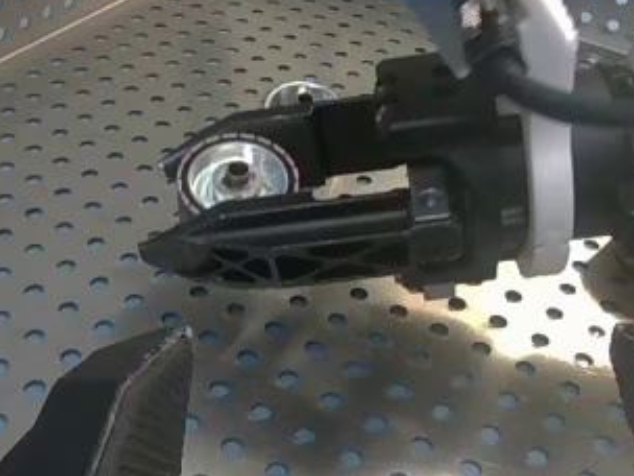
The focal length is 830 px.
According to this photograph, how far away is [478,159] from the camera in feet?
0.683

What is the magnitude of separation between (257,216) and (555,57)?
0.279ft

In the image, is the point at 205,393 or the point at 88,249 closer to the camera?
the point at 205,393

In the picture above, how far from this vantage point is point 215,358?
0.254 meters

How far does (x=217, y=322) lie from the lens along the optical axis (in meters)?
0.266

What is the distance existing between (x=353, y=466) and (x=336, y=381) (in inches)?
1.21

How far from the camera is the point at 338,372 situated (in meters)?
0.251

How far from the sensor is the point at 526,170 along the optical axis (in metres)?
0.206

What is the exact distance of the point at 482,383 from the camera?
25.2 cm

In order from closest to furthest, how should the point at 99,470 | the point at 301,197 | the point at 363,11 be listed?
the point at 99,470 → the point at 301,197 → the point at 363,11

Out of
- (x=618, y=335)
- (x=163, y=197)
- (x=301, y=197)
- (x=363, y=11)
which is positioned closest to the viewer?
(x=618, y=335)

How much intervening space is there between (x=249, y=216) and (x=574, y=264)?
13.6 cm

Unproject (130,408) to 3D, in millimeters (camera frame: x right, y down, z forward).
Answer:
(-18, 17, 79)

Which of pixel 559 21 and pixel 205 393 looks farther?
pixel 205 393

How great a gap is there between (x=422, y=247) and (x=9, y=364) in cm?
13.3

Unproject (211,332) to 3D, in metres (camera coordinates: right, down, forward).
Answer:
(-0.034, 0.031, 0.264)

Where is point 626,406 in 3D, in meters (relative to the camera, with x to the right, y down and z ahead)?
(0.039, 0.021, 0.102)

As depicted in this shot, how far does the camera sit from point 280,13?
0.443 meters

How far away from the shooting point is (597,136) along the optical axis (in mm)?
206

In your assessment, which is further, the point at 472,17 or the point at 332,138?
the point at 332,138

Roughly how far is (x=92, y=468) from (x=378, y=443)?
0.172 meters

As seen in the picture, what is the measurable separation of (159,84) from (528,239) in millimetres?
223

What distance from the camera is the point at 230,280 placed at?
23.6 cm
